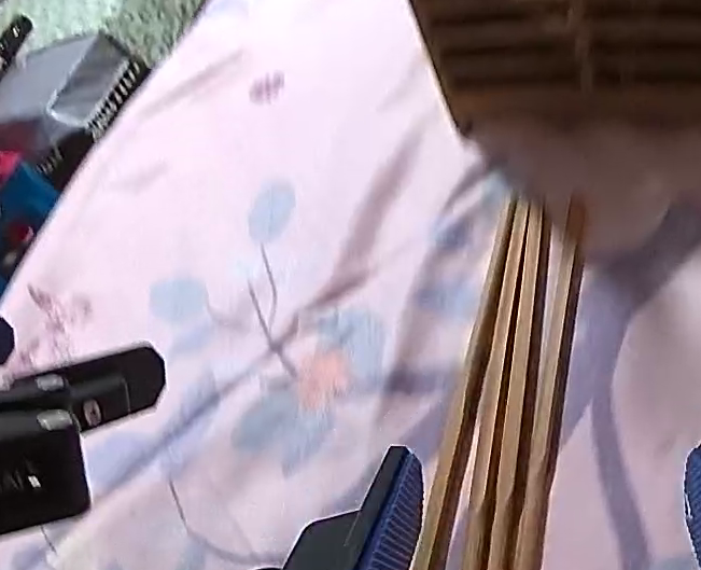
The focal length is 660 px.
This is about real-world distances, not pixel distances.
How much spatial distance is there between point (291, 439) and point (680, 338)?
0.152 meters

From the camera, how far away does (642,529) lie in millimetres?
182

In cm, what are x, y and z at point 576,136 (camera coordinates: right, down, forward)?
(9.9, -6.8, 28.0)

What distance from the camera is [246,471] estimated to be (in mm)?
257

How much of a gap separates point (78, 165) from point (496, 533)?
4.857 feet

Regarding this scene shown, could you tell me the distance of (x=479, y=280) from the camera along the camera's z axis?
0.853ft

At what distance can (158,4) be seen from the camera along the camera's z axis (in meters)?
1.552

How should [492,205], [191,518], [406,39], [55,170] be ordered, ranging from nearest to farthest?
1. [191,518]
2. [492,205]
3. [406,39]
4. [55,170]

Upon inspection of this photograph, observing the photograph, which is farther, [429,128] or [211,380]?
[429,128]

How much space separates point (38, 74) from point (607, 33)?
5.245ft

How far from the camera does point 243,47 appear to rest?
0.454 meters

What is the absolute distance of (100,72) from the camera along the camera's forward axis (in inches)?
57.48

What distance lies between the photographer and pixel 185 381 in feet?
0.975

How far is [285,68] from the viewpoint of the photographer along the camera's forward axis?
0.416 metres

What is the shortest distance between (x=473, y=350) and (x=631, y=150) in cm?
11.4

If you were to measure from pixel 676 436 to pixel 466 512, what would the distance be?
7.5cm

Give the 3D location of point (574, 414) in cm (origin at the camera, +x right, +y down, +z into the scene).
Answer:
(7.5, 4.5, 21.3)

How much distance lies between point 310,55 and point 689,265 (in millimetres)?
282

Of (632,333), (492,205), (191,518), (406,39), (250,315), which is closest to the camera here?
(632,333)

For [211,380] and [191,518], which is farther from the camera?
[211,380]

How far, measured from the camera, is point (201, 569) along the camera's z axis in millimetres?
241

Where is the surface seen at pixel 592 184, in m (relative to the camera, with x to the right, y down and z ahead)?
(0.100, -0.043, 0.262)

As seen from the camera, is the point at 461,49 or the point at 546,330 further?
the point at 461,49
